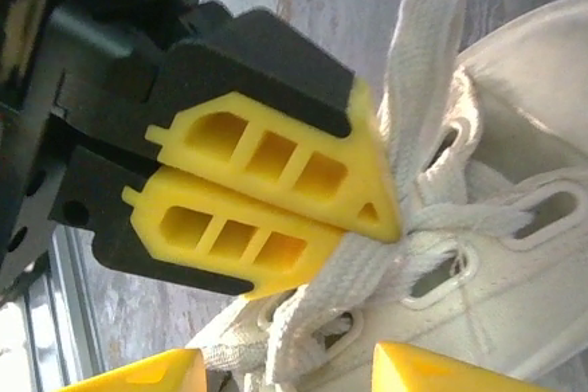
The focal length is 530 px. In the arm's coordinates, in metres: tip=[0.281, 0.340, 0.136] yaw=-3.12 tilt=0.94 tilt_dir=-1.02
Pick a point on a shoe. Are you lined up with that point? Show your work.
Shoe: at (548, 151)
Spot straight below the gripper: (480, 356)
Gap right in the image ≈ 0.040 m
Gap up in the image ≈ 0.053 m
Image right, in the arm's axes = (cos(yaw), sin(yaw)) = (cos(-3.12), sin(-3.12)) = (-1.000, -0.022)
Image up, in the arm's axes = (-sin(yaw), cos(yaw)) = (0.022, -1.000)
Move = gap right × image right + gap up × image up = 0.040 × (-1.000, -0.022) + 0.053 × (0.022, -1.000) = (-0.039, -0.054) m
New position = tip + move = (0.281, 0.340) + (-0.039, -0.054) = (0.242, 0.286) m
Distance to move = √((-0.039)² + (-0.054)²) = 0.067 m
Lined up (within 0.02 m)? 0.067 ≥ 0.02, so no
